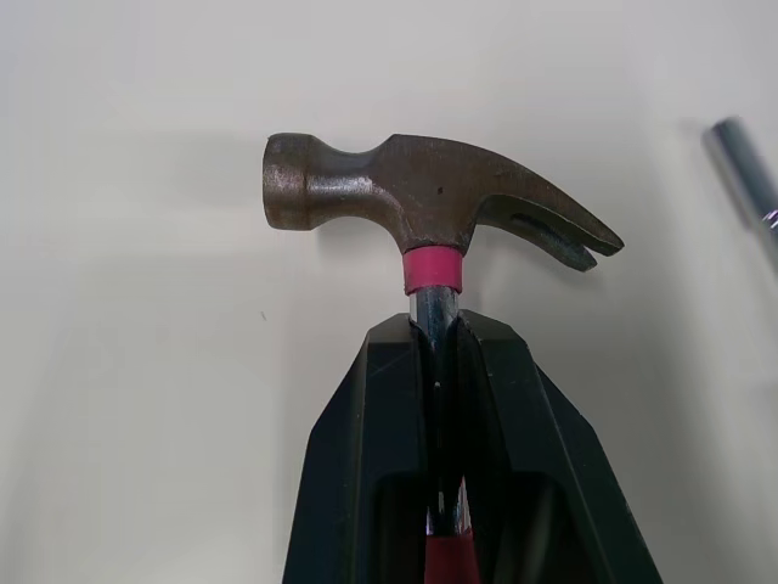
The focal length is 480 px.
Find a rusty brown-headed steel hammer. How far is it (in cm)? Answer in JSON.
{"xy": [428, 189], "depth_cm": 9.9}
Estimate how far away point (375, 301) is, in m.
0.115
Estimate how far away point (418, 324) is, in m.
0.094
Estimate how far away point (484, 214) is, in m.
0.105
